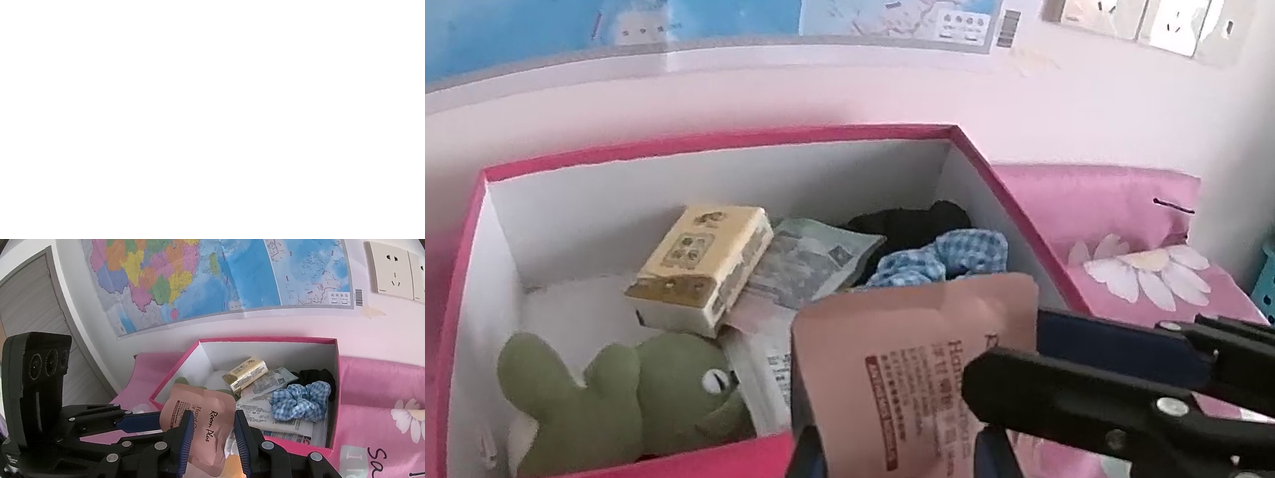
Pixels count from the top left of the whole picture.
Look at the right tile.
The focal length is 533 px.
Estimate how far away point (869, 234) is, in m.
0.32
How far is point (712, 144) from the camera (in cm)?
26.1
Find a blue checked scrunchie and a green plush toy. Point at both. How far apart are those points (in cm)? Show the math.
Blue checked scrunchie: at (939, 260), depth ≈ 27.8 cm
Green plush toy: at (612, 398), depth ≈ 18.4 cm
Difference across the image ≈ 14.7 cm
Depth difference = 27.8 - 18.4 = 9.4 cm
Distance = sqrt(difference across the image^2 + depth difference^2) = sqrt(14.7^2 + 9.4^2) = 17.4 cm
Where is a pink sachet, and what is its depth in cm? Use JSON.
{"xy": [896, 407], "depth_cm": 12.1}
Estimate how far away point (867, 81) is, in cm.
31.3
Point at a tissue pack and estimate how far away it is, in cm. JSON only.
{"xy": [698, 269], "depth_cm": 24.2}
